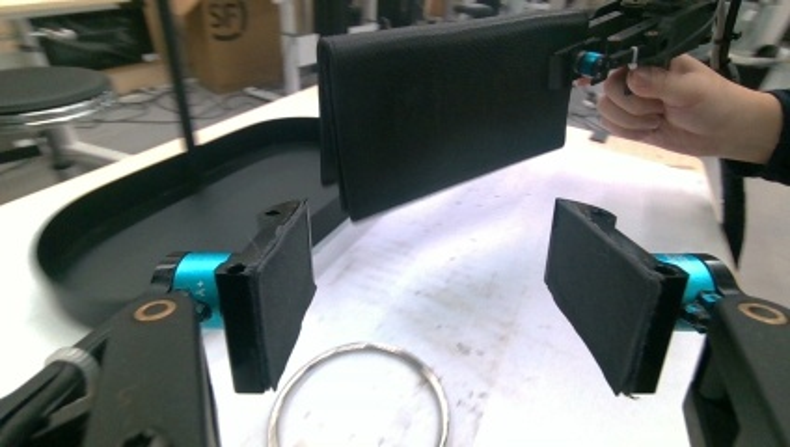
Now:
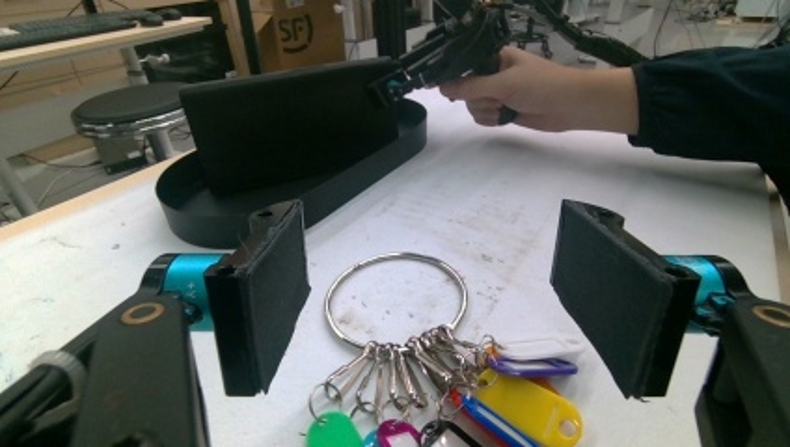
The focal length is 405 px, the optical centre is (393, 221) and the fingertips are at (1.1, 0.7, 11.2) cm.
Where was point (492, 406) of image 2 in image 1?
out of view
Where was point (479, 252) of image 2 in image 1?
[454, 340]
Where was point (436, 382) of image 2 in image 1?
out of view
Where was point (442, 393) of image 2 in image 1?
out of view
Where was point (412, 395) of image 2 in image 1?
out of view
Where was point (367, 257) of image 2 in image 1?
[323, 352]
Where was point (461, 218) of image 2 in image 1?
[429, 290]
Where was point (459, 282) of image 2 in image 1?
[435, 386]
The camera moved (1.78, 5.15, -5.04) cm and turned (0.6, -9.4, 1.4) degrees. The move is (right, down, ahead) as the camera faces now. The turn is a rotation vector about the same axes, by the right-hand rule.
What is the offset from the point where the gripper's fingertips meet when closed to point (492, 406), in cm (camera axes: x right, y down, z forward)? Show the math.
Match in image 1: out of view, so can't triangulate
Depth by eye ≈ 18.2 cm
Right of the camera = (x - centre x) * depth / focal length = (492 - 393) * 18.2 / 405 = 4.4 cm
Down from the camera = (y - centre y) * depth / focal length = (406 - 221) * 18.2 / 405 = 8.3 cm
From the fingertips = (right, down, depth) - fingertips = (4.4, 8.3, 18.2) - (1.1, 0.7, 11.2) = (3.3, 7.6, 7.0) cm
Between the fingers? no
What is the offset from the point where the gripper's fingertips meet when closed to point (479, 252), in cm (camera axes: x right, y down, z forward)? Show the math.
Match in image 1: (454, 340)
Lens distortion: small
Without the rotation = (454, 340) rotated by (-0.6, 9.4, -1.4) degrees = (528, 347)
Disparity in y = 347 - 252 = 95 px
Pixels from centre = 347 - 221 = 126 px
Depth = (focal length * move down - pixels from centre * move ahead) / disparity = (405 * 5.15 - 126 * (-5.04)) / 95 = (2085.75 - (-635.04)) / 95 = 2720.79 / 95 = 28.6 cm
Right of the camera = (x - centre x) * depth / focal length = (479 - 393) * 28.6 / 405 = 6.1 cm
Down from the camera = (y - centre y) * depth / focal length = (252 - 221) * 28.6 / 405 = 2.2 cm
From the fingertips = (right, down, depth) - fingertips = (6.1, 2.2, 28.6) - (1.1, 0.7, 11.2) = (5.0, 1.5, 17.4) cm
Between the fingers? no
